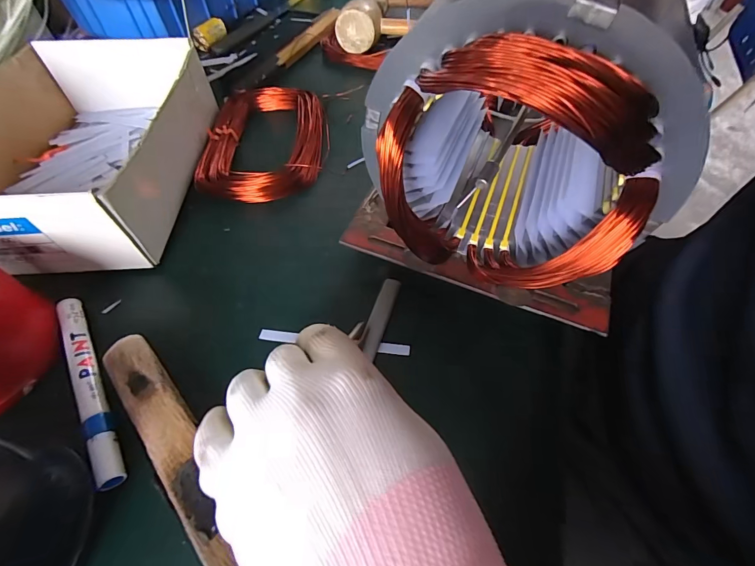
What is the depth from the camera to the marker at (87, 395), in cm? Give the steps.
Edge pixels: (63, 299), (114, 488)
Real size parallel to the image plane ≈ 13.0 cm
Size in the image = √((114 − 63)² + (488 − 299)²) = 196 px
Focal length ≈ 370 px
Depth = focal length × real size / size in the image = 370 × 13.0 / 196 = 24.5 cm
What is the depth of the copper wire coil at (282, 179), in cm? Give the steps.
Edge pixels: (206, 144), (328, 144)
Real size parallel to the image plane ≈ 13.0 cm
Size in the image = 328 − 206 = 122 px
Depth = focal length × real size / size in the image = 370 × 13.0 / 122 = 39.4 cm
